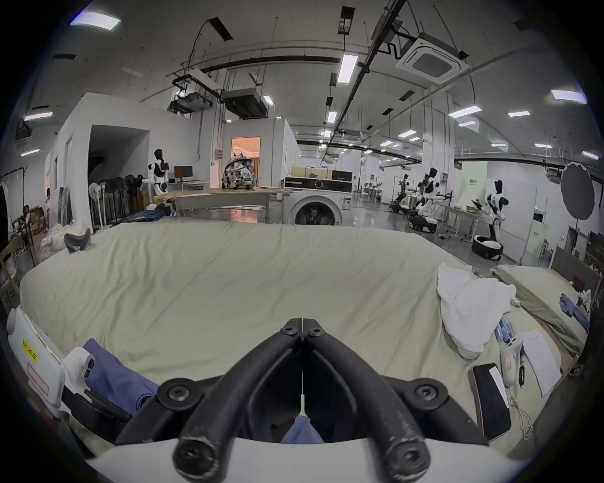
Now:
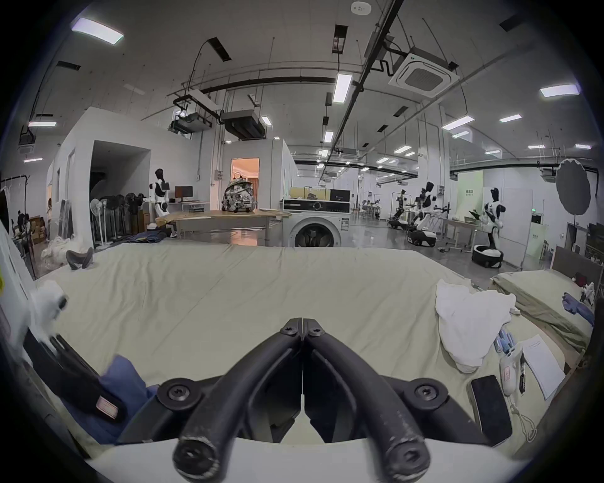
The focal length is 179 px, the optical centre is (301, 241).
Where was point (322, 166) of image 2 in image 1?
[324, 147]
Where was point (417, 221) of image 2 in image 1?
[419, 206]
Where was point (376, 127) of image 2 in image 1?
[381, 110]
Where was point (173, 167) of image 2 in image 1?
[173, 147]
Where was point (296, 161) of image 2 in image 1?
[298, 141]
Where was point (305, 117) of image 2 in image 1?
[308, 97]
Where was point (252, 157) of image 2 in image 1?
[253, 136]
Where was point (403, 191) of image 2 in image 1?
[406, 176]
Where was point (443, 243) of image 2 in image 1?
[444, 230]
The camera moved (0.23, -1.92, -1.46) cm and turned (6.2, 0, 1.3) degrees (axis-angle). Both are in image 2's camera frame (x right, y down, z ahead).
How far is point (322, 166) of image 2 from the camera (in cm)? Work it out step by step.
Same point in image 1: (324, 147)
Lens distortion: too large to triangulate
Estimated depth ≈ 759.4 cm
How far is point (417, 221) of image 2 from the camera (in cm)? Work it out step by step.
Same point in image 1: (419, 206)
Lens distortion: too large to triangulate
Estimated depth ≈ 388.4 cm
